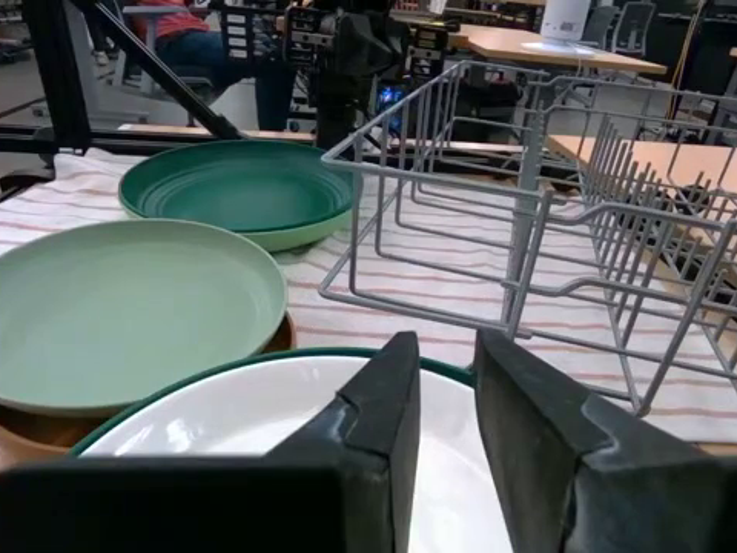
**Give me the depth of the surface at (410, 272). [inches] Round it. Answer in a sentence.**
From the viewpoint of this photo, the surface at (410, 272) is 19 in away.

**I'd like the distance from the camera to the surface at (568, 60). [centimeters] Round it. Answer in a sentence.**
The camera sees the surface at (568, 60) at a depth of 136 cm.

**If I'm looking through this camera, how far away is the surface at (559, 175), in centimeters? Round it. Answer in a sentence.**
The camera sees the surface at (559, 175) at a depth of 75 cm.

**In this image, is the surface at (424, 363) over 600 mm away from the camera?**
No.

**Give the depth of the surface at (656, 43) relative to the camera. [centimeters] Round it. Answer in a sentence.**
From the viewpoint of this photo, the surface at (656, 43) is 198 cm away.

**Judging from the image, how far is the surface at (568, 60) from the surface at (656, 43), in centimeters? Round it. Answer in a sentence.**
The vector from the surface at (568, 60) to the surface at (656, 43) has a length of 96 cm.

